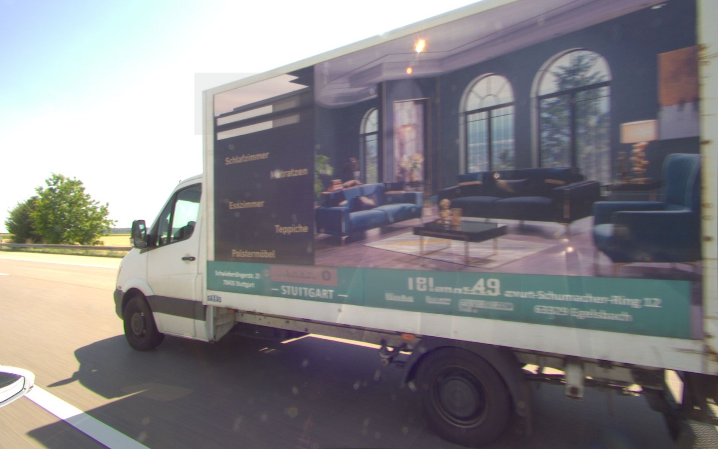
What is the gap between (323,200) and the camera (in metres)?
3.09

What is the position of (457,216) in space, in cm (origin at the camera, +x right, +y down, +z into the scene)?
(68, -10, 252)

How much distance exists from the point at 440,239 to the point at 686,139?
1.42 m

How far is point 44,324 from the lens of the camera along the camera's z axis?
6.21 m

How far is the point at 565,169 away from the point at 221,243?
333 cm

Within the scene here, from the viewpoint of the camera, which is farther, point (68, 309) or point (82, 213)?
point (82, 213)

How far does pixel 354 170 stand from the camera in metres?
2.95

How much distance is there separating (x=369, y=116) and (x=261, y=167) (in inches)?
57.9

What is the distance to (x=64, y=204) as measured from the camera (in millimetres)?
37455

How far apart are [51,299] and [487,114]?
10467 millimetres

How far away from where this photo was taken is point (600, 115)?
2.13 meters

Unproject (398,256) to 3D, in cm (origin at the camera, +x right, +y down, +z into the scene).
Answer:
(29, 18, 275)

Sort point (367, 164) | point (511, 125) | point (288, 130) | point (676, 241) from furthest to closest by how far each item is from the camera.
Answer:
point (288, 130)
point (367, 164)
point (511, 125)
point (676, 241)

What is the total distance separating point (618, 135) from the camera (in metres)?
2.09

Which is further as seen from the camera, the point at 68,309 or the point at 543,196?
the point at 68,309

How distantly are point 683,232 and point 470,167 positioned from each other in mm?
1175

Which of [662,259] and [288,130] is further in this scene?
[288,130]

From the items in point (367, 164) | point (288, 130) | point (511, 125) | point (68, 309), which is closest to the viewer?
point (511, 125)

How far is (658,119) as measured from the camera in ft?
6.51

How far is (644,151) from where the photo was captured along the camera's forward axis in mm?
2021

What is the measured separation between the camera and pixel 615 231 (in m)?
2.07

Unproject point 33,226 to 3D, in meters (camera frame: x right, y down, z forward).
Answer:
(-37.03, -0.57, 41.69)

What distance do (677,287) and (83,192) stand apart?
4768 cm
